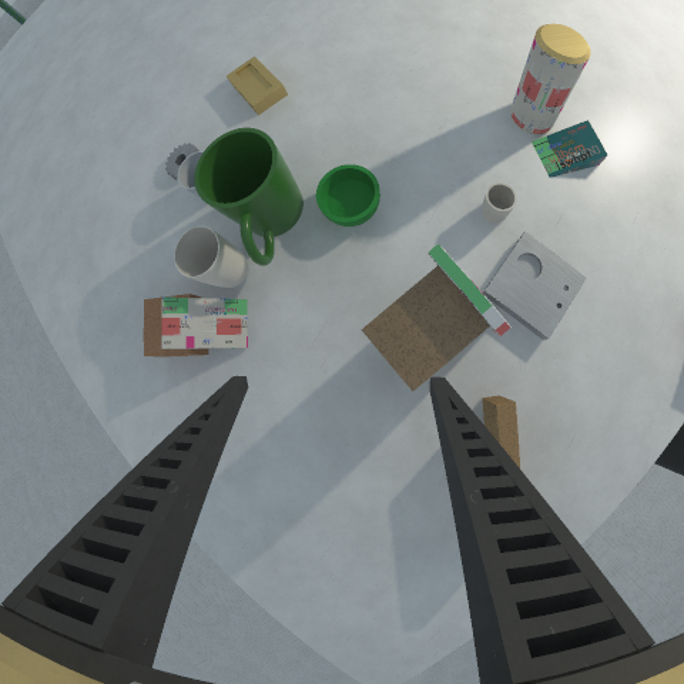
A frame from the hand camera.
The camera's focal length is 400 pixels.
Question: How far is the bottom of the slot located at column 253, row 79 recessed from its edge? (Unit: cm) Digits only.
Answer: 0.4

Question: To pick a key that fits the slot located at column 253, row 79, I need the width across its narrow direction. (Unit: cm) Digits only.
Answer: 2.2

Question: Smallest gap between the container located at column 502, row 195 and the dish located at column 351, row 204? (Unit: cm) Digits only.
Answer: 10.2

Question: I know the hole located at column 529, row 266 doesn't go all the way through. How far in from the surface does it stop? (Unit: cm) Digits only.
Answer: 0.6

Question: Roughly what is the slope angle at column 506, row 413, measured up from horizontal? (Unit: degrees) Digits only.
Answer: 0

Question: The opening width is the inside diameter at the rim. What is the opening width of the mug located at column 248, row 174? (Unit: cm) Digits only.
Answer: 7.2

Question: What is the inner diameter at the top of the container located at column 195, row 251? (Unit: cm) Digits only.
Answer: 4.8

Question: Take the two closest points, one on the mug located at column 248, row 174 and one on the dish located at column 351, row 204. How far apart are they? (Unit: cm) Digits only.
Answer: 1.9

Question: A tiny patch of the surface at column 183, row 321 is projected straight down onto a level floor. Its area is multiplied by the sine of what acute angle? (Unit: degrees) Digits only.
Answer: 51

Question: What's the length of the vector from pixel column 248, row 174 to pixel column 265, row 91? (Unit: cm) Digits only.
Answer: 12.2

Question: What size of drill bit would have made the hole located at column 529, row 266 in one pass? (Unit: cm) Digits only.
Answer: 2.7

